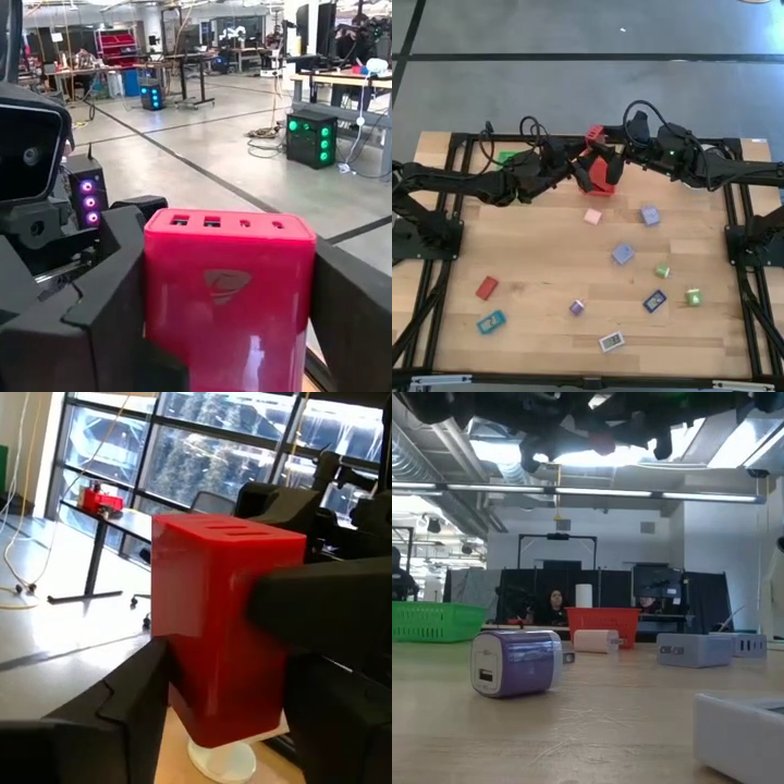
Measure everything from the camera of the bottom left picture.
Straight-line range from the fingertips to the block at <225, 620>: 1.2 inches.
